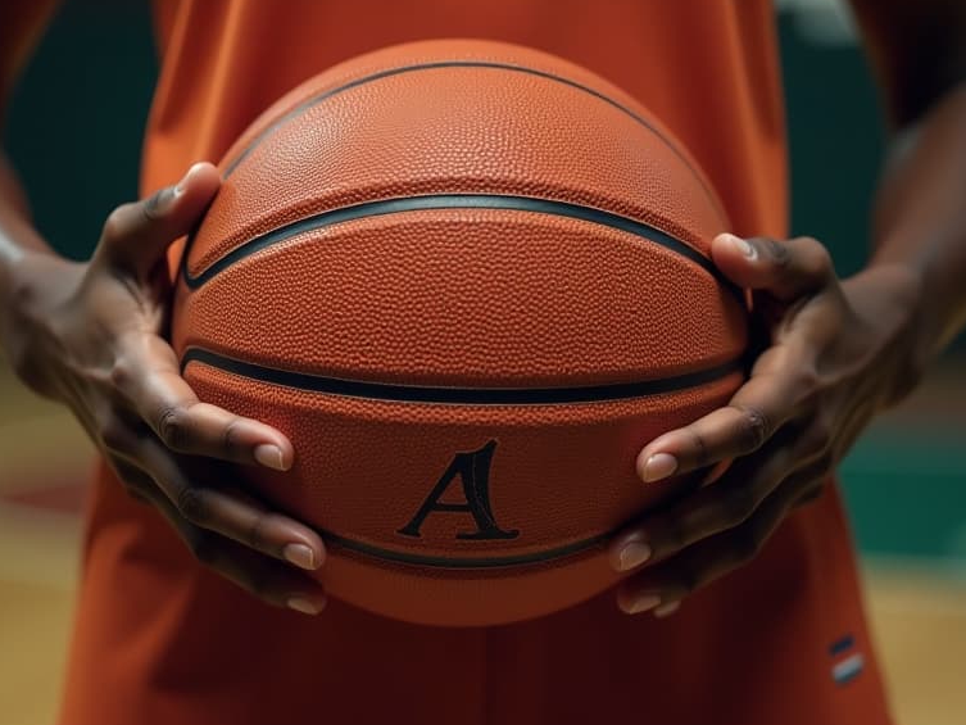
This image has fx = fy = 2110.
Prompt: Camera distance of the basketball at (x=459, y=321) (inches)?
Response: That's 33.3 in.

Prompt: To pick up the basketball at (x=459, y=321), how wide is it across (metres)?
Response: My estimate is 0.240 m.

